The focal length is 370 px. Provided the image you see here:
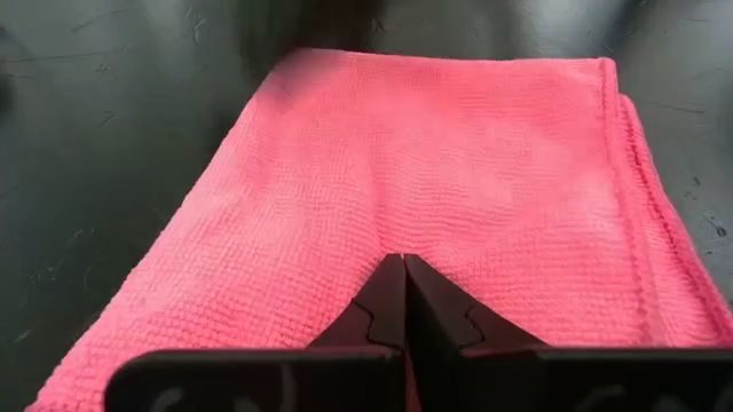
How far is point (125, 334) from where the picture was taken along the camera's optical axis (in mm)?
94

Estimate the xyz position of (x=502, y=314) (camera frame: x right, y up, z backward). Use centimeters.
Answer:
(3.7, -2.9, -10.3)

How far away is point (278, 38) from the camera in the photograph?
19.1 centimetres

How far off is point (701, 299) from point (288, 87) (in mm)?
169

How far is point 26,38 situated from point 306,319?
20.7cm

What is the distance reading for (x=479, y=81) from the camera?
0.547ft

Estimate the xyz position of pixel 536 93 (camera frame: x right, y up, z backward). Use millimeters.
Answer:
(73, 51, -161)

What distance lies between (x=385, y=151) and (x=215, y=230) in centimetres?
6.8

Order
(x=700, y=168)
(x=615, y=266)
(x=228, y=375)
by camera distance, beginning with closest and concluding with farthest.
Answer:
(x=228, y=375) → (x=615, y=266) → (x=700, y=168)

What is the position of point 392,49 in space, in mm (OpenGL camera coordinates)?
(12, 81, -188)

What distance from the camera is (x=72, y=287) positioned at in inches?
4.20

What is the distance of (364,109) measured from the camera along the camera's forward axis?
0.160 m

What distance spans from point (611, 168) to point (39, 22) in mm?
281

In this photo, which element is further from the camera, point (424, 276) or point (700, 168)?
point (700, 168)

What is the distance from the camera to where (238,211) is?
0.400 feet

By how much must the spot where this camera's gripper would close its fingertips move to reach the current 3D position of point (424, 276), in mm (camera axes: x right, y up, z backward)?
(3, 3, 21)

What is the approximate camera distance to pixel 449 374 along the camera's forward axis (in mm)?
64

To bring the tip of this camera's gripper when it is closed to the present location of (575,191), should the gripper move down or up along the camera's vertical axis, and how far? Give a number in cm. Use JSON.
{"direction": "up", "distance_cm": 2.5}

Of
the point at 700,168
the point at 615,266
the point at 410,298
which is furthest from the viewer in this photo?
the point at 700,168

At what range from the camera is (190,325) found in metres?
0.097

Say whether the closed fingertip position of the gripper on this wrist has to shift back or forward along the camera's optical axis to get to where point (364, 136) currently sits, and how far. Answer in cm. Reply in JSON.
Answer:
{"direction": "forward", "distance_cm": 4.0}

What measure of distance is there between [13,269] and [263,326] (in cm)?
7.8

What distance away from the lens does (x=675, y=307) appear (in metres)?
0.107

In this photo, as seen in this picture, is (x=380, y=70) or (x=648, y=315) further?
(x=380, y=70)

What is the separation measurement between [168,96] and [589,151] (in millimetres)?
176

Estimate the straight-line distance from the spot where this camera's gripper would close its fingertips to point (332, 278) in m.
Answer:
0.021

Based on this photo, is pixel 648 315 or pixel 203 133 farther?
pixel 203 133
